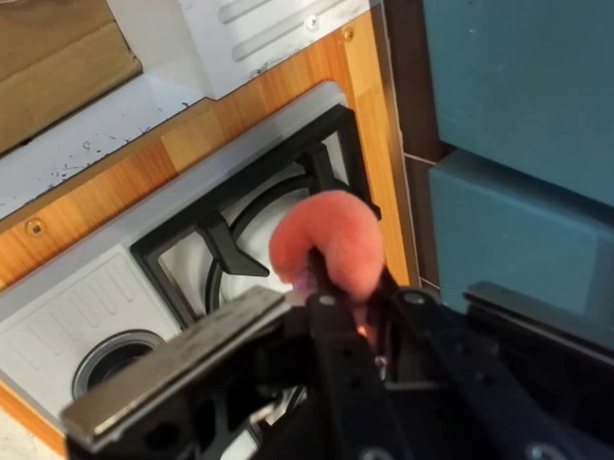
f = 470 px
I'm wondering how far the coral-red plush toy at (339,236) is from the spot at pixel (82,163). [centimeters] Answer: 12.8 cm.
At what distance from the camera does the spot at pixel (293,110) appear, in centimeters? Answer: 23.9 cm.
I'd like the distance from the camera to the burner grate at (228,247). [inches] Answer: 8.6 in.
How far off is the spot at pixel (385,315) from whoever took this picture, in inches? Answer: 5.3 in.
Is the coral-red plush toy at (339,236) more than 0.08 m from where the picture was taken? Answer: Yes.
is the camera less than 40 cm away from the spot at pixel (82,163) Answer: Yes.
